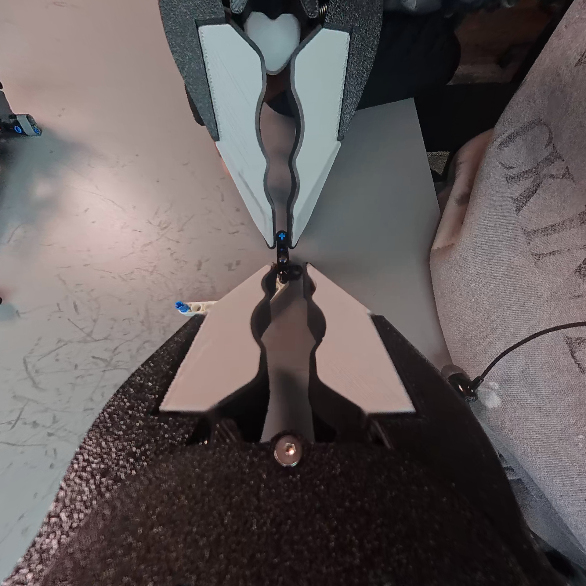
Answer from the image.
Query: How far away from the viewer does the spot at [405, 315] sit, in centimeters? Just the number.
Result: 16
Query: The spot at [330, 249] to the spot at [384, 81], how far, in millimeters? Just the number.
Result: 158
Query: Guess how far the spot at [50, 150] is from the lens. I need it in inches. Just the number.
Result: 8
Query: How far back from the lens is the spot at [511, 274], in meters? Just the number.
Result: 0.13
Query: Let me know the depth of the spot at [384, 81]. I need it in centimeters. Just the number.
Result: 21
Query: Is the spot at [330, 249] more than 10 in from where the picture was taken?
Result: no
